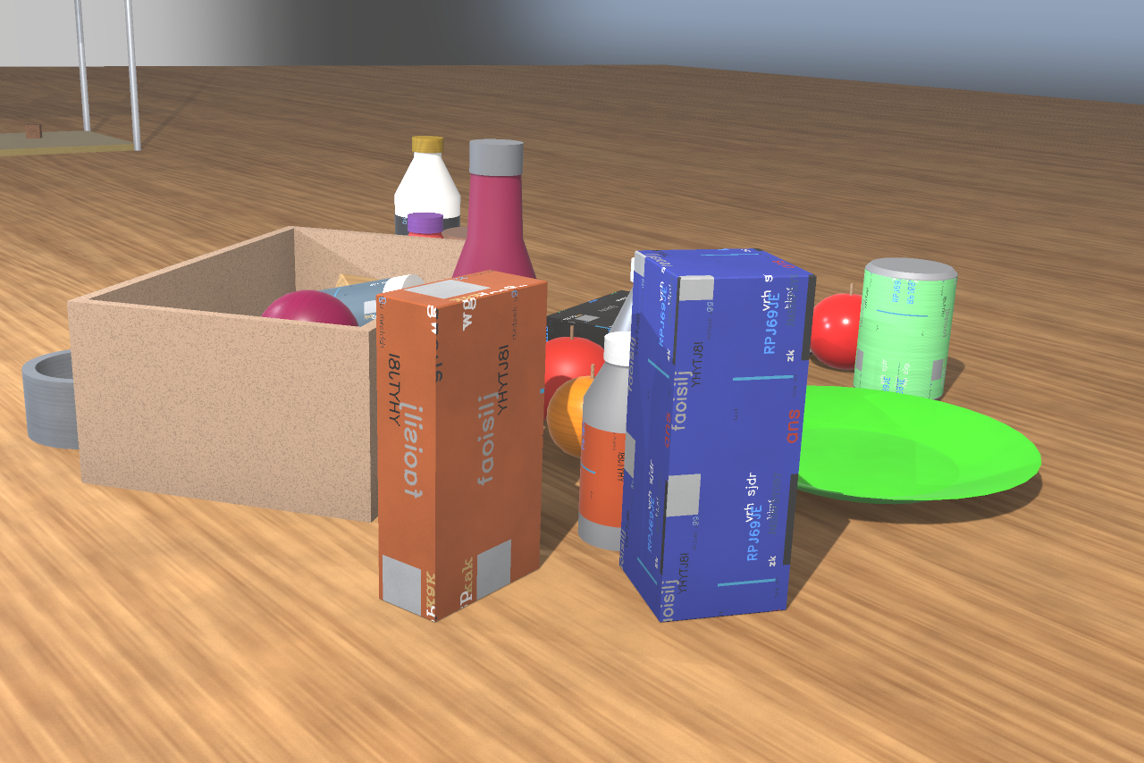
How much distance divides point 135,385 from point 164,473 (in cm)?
5.8

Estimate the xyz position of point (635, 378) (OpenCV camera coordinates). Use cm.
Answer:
(3.4, -0.2, 67.5)

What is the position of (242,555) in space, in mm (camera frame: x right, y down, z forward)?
(-187, 99, 715)

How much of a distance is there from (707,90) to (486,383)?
4.495 metres

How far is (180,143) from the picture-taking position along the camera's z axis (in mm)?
2628

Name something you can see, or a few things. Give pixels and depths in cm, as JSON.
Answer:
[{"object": "box", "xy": [459, 438], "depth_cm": 63.1}]

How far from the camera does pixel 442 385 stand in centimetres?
61.3

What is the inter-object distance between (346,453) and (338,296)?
18.4cm

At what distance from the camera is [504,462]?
66.5 cm

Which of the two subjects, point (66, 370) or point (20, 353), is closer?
point (66, 370)

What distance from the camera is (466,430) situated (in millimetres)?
634

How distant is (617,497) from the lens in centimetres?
72.9

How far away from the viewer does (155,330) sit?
30.18 inches

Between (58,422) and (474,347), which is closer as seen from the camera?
(474,347)

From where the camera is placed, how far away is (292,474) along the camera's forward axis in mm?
770

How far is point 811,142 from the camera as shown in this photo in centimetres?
311.0

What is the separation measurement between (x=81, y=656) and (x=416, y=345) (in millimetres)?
217

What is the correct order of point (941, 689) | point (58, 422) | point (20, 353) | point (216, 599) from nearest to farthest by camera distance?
point (941, 689) < point (216, 599) < point (58, 422) < point (20, 353)
